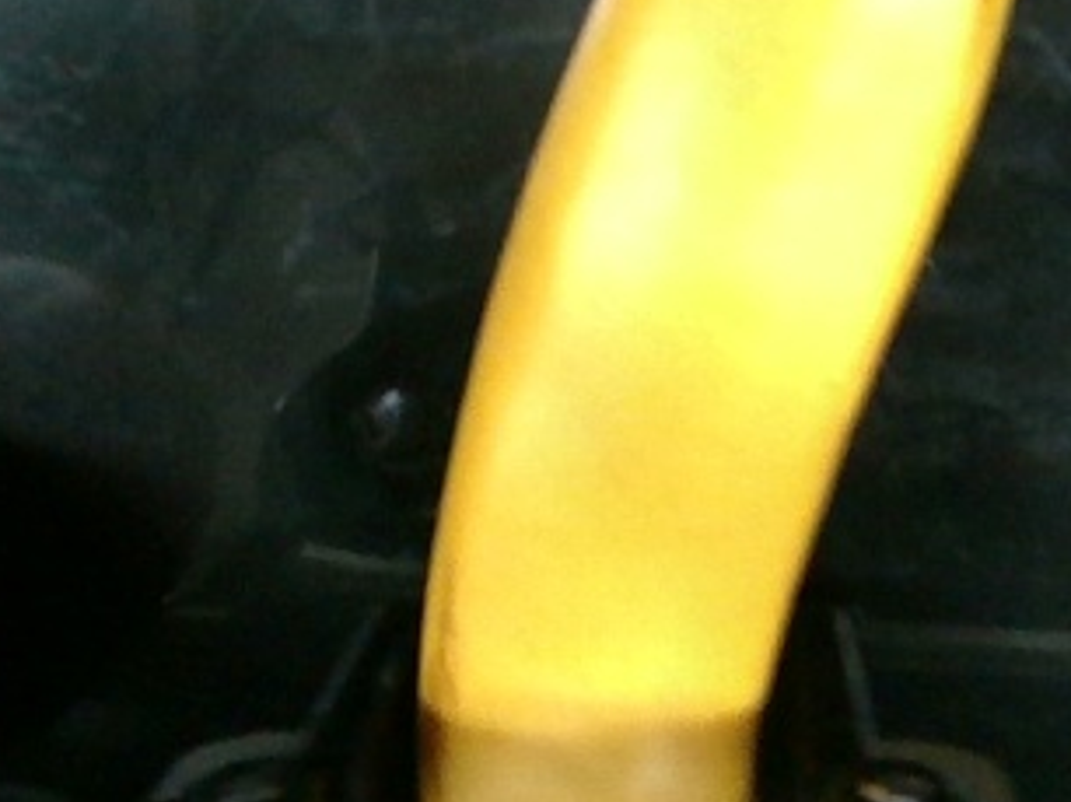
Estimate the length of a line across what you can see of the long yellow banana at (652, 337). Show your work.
Real size ≈ 3.3 cm
Opposite edges: (494, 295), (866, 394)
Size in the image = sqrt((866 - 494)^2 + (394 - 295)^2) = 385 px
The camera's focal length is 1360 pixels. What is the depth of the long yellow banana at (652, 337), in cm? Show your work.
Depth = focal length * real size / size in the image = 1360 * 3.3 / 385 = 11.7 cm
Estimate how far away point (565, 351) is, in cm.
11.2
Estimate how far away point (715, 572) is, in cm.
11.6
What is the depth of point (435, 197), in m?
0.153
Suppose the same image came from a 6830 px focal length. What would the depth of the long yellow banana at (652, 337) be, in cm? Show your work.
Depth = focal length * real size / size in the image = 6830 * 3.3 / 385 = 58.5 cm
